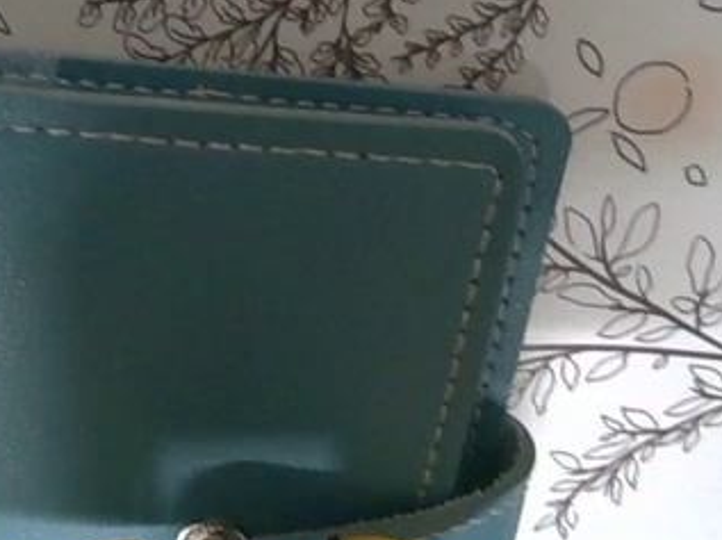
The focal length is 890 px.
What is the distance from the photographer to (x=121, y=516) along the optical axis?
0.10 m

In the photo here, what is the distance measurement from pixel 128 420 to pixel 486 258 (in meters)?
0.04

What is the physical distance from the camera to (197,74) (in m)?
0.09

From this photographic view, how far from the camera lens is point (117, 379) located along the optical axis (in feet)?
0.30

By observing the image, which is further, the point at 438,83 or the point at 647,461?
the point at 647,461

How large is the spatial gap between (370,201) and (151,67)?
0.03 metres

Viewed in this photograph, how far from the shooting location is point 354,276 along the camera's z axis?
0.09 meters

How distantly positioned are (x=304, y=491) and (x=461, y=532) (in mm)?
18

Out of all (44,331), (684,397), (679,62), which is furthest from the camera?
(684,397)

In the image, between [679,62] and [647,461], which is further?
[647,461]

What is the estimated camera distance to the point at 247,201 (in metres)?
0.09

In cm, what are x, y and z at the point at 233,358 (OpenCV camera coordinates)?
(-1.4, 0.9, 9.3)

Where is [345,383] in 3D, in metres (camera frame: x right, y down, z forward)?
(-0.002, 0.012, 0.097)

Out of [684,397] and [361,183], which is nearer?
[361,183]

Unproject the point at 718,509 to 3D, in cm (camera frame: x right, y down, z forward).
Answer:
(5.1, 3.4, 13.8)

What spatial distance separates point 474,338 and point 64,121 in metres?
0.05

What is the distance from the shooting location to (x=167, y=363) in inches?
3.60

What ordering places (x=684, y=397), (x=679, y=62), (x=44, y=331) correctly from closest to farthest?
(x=44, y=331) < (x=679, y=62) < (x=684, y=397)

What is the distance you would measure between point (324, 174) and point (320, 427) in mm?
29

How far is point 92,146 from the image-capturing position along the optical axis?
0.264ft

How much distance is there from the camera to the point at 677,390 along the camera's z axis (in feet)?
0.42

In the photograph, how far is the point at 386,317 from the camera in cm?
9.5
